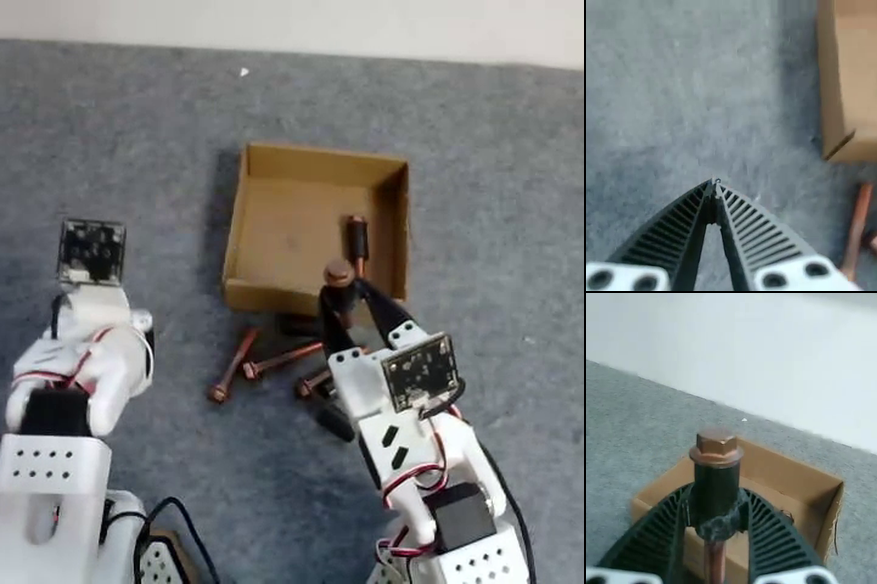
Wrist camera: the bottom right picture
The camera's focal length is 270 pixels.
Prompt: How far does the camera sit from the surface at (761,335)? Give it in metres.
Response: 0.439 m.

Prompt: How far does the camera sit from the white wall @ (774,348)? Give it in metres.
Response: 0.440 m.

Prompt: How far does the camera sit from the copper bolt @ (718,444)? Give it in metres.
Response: 0.106 m.

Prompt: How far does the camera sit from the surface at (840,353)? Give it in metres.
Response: 0.405 m.

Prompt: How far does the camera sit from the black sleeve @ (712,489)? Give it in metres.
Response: 0.107 m.

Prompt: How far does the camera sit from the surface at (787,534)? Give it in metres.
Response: 0.092 m.

